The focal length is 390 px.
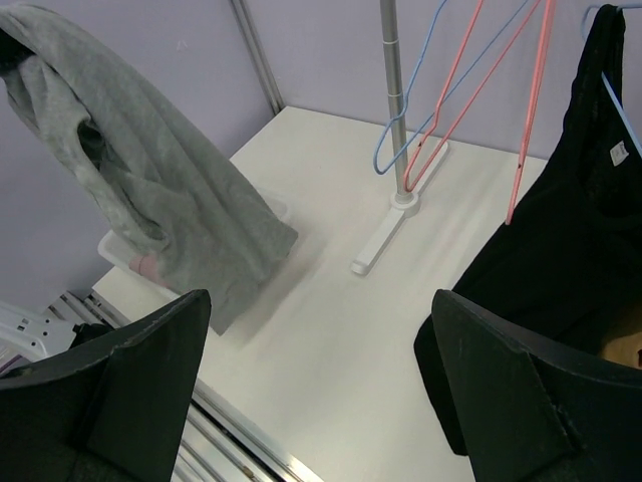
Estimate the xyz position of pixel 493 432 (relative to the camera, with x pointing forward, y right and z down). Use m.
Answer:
(0.097, 0.042, 0.047)

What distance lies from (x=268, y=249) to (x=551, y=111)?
1.844 feet

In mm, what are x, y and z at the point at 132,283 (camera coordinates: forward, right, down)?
(834, -410, 82)

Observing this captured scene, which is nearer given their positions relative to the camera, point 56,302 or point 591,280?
point 591,280

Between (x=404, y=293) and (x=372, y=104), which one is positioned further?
(x=372, y=104)

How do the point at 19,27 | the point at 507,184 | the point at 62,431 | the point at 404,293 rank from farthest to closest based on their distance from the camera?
the point at 507,184 > the point at 404,293 > the point at 19,27 > the point at 62,431

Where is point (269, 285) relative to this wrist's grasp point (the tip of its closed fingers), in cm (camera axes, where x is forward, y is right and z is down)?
(59.3, -10.3, 5.7)

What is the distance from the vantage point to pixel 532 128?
0.74 metres

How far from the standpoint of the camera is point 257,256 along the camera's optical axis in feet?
1.96

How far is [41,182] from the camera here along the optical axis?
0.75 metres

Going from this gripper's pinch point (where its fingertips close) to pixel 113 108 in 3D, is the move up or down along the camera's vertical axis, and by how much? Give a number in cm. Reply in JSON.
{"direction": "up", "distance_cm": 15.2}

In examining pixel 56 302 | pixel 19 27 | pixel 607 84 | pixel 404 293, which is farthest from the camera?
pixel 56 302

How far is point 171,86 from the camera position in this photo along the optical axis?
0.89m

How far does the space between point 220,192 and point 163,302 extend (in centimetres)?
37.5

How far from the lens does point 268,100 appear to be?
1.13 meters

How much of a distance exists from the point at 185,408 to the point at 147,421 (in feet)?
0.09

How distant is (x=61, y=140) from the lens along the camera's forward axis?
0.36 meters

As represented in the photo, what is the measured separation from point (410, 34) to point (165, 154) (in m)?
0.56

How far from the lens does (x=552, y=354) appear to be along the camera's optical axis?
0.08 meters

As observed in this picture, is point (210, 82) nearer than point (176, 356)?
No

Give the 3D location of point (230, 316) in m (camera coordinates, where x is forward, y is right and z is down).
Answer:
(0.586, -0.141, 0.106)

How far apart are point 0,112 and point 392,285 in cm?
73.6

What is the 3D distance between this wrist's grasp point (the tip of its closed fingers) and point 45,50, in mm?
365

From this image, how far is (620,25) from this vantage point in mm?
402

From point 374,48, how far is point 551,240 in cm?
56.7

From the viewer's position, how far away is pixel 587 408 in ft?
0.20

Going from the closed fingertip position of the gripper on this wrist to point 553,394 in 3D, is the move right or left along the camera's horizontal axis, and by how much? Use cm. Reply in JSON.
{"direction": "right", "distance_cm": 4.4}
